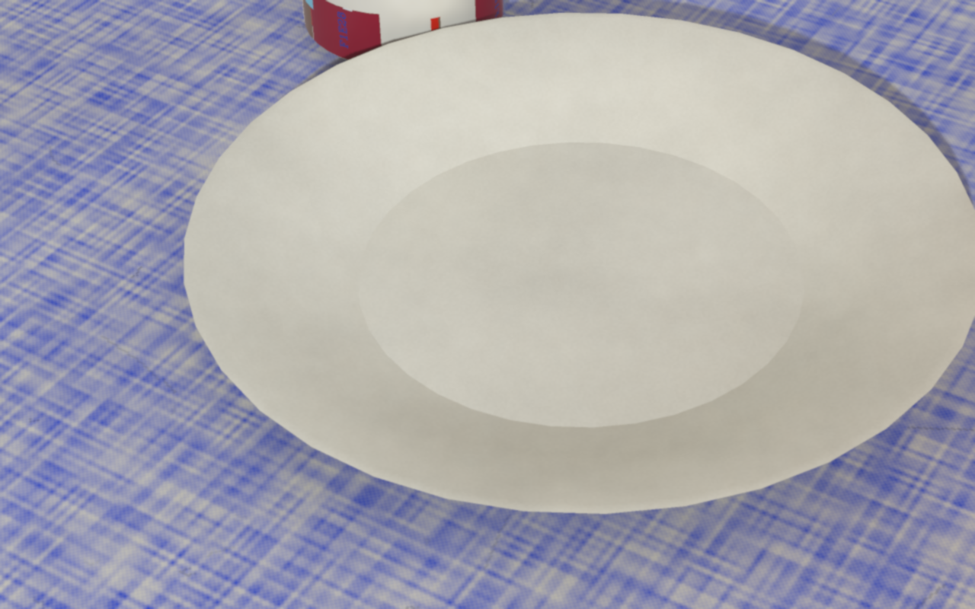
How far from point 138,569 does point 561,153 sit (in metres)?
0.20

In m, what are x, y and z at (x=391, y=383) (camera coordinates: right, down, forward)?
(-0.026, 0.021, 0.539)

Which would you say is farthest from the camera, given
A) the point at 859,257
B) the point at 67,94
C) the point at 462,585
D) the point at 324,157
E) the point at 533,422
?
the point at 67,94

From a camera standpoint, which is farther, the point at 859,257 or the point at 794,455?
the point at 859,257

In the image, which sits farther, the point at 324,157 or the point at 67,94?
the point at 67,94

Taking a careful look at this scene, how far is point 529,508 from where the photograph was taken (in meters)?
0.48

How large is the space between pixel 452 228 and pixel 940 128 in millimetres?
161

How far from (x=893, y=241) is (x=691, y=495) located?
0.12 meters

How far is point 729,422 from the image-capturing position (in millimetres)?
521

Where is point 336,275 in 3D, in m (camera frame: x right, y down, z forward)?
(-0.043, -0.008, 0.575)

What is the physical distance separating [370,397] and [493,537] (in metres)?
0.05

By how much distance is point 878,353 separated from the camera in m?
0.53

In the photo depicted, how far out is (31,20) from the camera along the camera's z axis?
693 millimetres

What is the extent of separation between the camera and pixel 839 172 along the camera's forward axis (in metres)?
0.60

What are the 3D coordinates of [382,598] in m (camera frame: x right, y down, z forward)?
(-0.026, 0.072, 0.490)

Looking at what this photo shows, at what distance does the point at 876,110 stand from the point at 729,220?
5.8 cm

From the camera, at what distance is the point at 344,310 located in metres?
0.56

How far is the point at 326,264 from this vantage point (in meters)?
0.58

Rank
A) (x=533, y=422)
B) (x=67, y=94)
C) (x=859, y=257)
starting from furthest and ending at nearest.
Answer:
1. (x=67, y=94)
2. (x=859, y=257)
3. (x=533, y=422)

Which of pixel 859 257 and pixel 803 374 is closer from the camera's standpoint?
pixel 803 374

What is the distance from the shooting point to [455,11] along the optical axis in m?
0.65

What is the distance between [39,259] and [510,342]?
0.478ft

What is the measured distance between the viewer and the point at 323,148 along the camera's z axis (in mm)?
608
